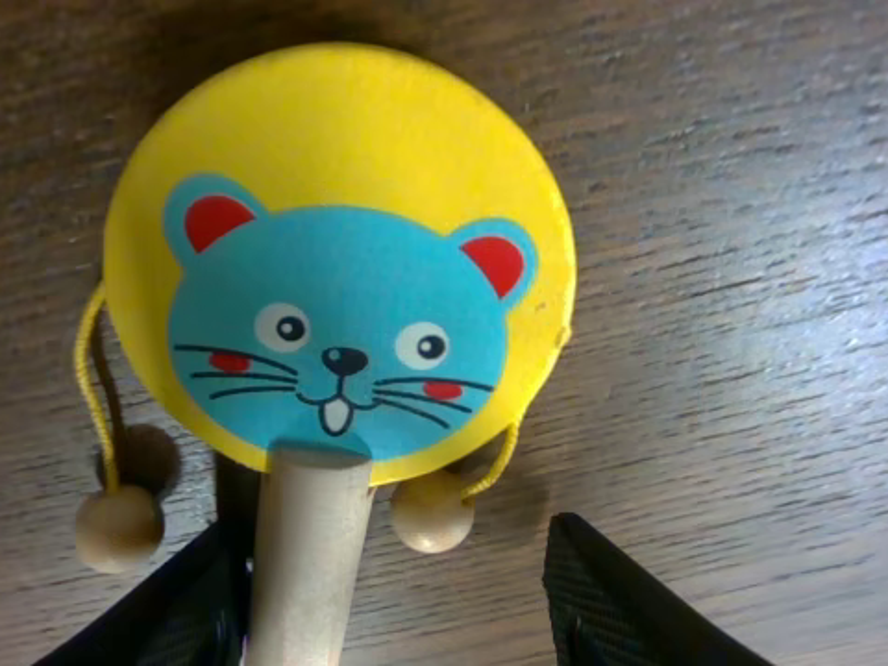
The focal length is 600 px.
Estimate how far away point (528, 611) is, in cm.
11.4
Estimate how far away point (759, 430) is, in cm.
9.3
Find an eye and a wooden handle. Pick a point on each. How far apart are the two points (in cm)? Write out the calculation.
Eye: pixel (424, 343), depth: about 6.5 cm
Wooden handle: pixel (317, 493), depth: about 7.0 cm
Gap across the image: about 2.1 cm
Depth gap = 7.0 - 6.5 = 0.5 cm
Total distance = sqrt(gap across the image^2 + depth gap^2) = sqrt(2.1^2 + 0.5^2) = 2.2 cm
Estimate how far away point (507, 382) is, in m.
0.068
